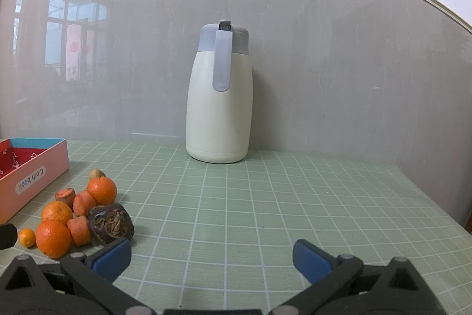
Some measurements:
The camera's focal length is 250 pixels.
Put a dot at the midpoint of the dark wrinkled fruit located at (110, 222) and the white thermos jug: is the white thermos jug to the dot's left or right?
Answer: right
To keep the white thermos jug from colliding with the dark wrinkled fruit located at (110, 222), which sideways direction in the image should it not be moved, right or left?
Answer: left
